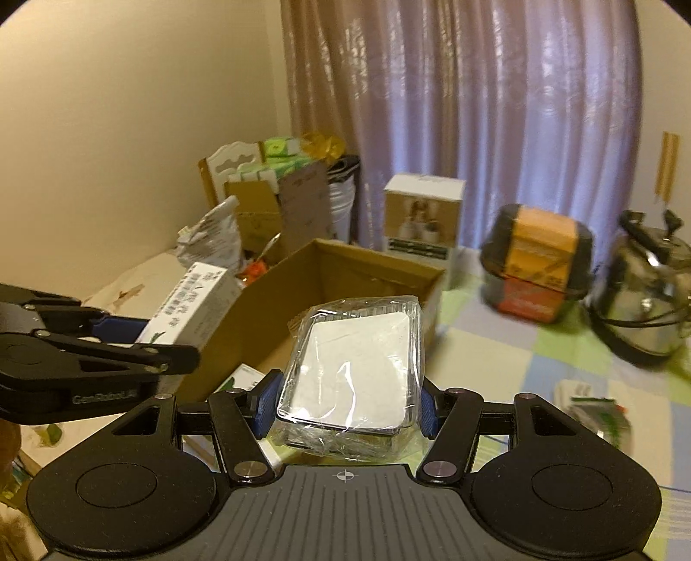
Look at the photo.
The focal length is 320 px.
Comparing point 154,111 and point 558,119, the smaller distance from the camera belongs to point 558,119.
Measured from the camera, the closer of point 491,217 and point 439,535 is point 439,535.
The distance separating point 525,171 and point 486,243 is roughly 105.0 cm.
Relative to the camera, point 525,171 sits at a depth of 121.8 cm.
Of point 313,184 and point 486,243, the lower depth value goes to point 486,243.
